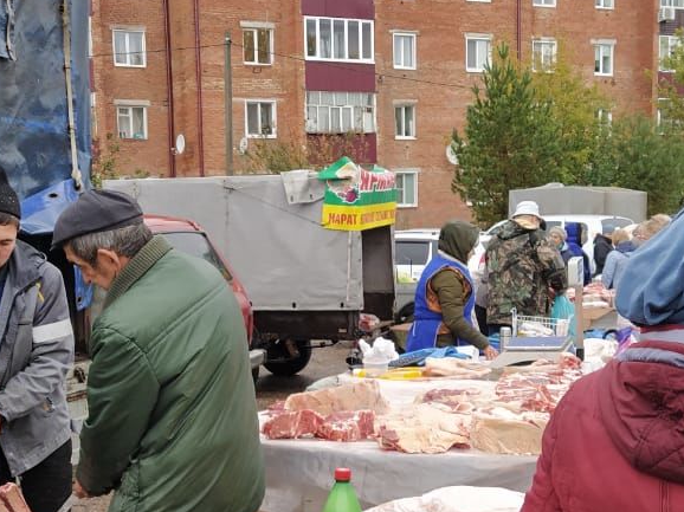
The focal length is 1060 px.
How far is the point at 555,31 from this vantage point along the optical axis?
42.1 m

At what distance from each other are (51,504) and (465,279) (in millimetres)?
3679

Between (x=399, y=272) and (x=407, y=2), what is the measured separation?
965 inches

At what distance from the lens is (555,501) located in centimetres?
209

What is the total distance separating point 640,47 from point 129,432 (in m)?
43.9

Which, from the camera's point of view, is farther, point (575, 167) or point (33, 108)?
point (575, 167)

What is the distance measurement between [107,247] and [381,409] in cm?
206

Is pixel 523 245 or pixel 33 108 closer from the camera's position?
pixel 33 108

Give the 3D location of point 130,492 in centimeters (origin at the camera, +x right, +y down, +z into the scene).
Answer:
(-66, 74, 320)

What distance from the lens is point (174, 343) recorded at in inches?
125

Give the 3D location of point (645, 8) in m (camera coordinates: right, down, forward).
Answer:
(12.08, -9.79, 43.97)

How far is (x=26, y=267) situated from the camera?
14.3 feet

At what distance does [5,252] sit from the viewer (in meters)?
4.27

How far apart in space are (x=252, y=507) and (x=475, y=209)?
27.2 m

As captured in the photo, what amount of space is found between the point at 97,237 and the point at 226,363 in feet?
1.84

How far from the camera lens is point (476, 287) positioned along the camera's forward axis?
881 cm

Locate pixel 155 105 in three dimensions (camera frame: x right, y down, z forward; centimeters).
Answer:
(-630, -502, 3585)

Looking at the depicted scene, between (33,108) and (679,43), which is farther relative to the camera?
(679,43)

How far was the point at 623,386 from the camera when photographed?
1.90 meters

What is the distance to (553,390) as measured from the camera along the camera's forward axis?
5100mm

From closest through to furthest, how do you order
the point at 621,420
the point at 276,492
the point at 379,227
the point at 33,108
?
the point at 621,420, the point at 276,492, the point at 33,108, the point at 379,227

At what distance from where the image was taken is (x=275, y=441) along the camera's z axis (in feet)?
14.9

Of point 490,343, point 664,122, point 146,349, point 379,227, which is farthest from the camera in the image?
point 664,122
